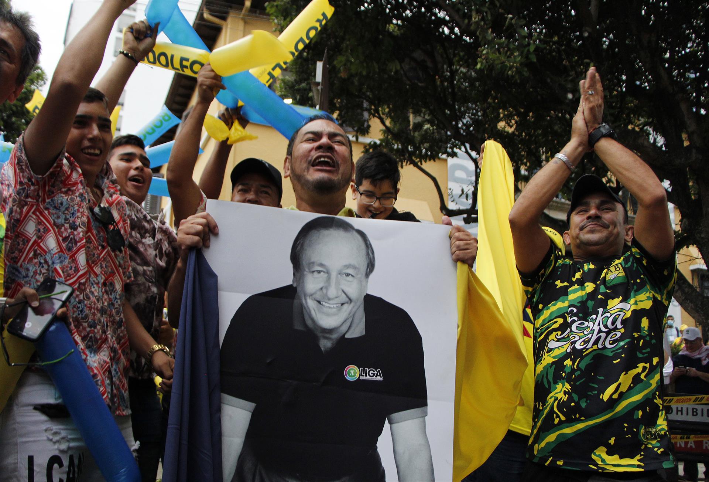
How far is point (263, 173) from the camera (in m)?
3.076
